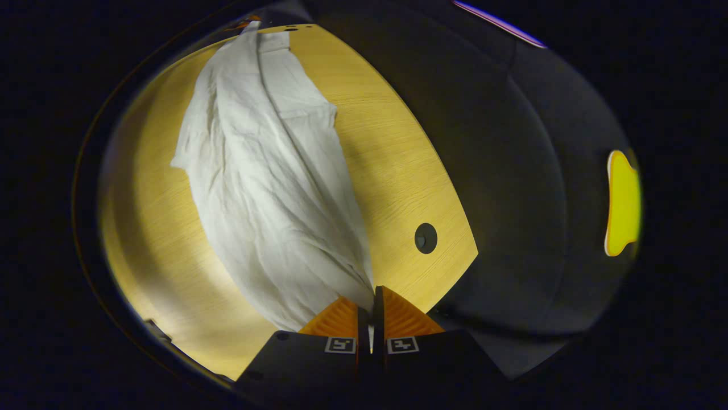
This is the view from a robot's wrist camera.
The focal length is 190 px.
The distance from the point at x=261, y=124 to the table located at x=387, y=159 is 0.19 m.
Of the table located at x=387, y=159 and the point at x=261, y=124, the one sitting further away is the table located at x=387, y=159.
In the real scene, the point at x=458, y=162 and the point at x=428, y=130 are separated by 0.09 m, point to point.
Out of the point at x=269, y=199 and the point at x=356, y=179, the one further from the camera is the point at x=356, y=179.
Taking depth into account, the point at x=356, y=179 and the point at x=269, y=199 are 0.12 m apart.
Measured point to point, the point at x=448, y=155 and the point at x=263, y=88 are 0.35 m apart.
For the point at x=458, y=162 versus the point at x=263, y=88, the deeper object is the point at x=458, y=162.
